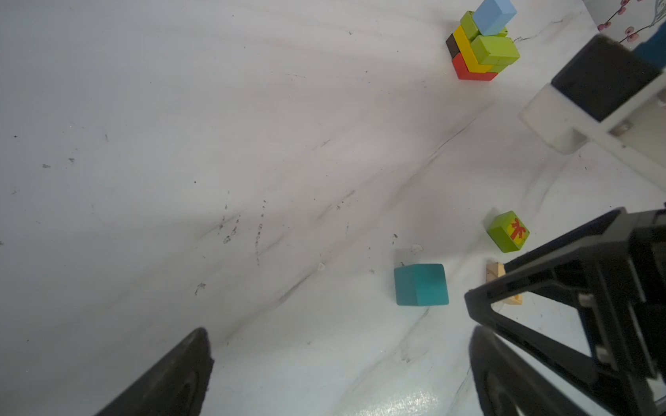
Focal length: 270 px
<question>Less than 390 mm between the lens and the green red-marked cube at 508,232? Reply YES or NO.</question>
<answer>YES.</answer>
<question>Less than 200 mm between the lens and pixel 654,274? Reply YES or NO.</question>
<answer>YES.</answer>
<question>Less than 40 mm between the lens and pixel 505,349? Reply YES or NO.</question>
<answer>NO.</answer>
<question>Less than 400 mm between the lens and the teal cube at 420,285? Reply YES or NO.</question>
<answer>YES.</answer>
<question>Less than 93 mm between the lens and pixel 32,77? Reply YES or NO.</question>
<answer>NO.</answer>
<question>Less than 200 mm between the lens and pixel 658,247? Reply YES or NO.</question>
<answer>YES.</answer>
